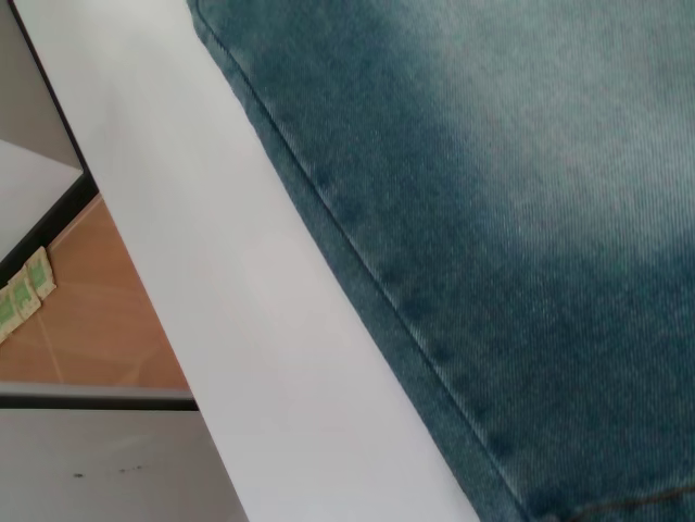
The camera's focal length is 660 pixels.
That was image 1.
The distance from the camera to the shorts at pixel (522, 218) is 0.220 m.
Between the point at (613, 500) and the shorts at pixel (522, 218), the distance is 0.090 m.
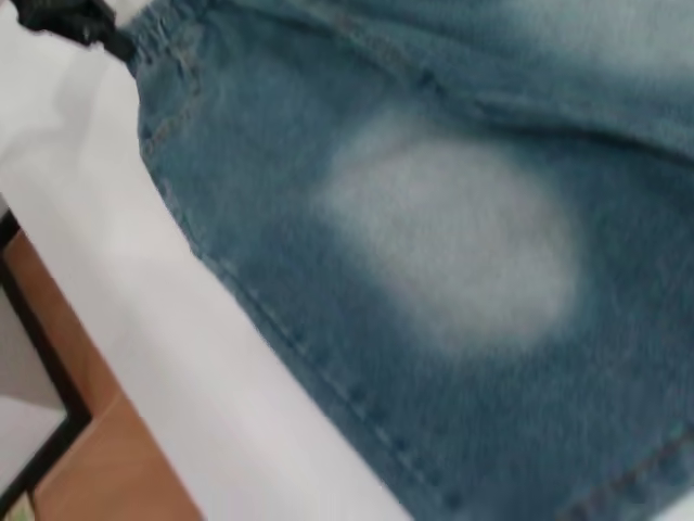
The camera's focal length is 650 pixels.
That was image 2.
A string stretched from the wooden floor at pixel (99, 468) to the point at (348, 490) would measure 1.300 m.
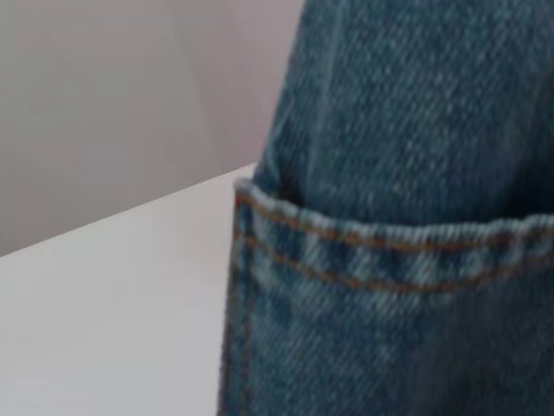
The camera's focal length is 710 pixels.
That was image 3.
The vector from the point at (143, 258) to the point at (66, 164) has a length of 0.309 m.
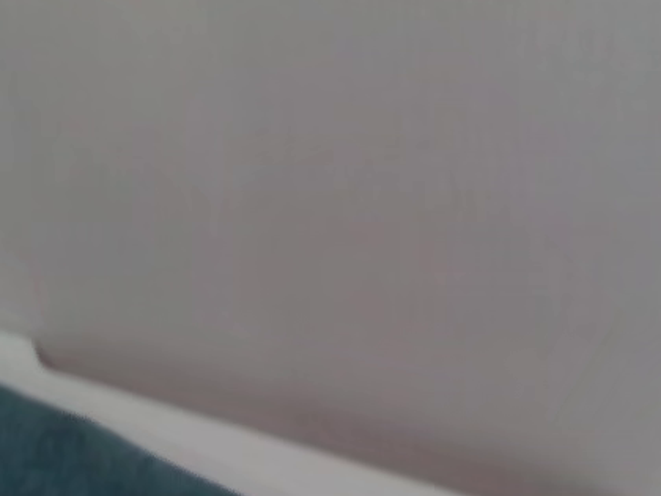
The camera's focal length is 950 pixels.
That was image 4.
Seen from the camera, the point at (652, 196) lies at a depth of 0.352 m.
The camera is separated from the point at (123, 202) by 0.502 m.
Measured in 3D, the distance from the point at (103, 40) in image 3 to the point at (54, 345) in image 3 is 0.436 m.
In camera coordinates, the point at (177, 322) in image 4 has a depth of 0.524 m.
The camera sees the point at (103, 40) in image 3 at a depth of 0.838 m.
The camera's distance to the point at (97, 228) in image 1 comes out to 1.510 m.
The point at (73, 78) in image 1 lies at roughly 0.355 m from the camera.
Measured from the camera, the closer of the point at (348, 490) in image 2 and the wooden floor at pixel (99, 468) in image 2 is the point at (348, 490) in image 2.
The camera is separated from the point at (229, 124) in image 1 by 0.293 m.
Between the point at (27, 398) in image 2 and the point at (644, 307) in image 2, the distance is 1.522 m.
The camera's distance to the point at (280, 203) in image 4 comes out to 0.446 m.
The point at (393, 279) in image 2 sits 0.335 m from the camera.
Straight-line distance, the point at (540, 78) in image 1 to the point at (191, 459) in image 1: 0.497 m.
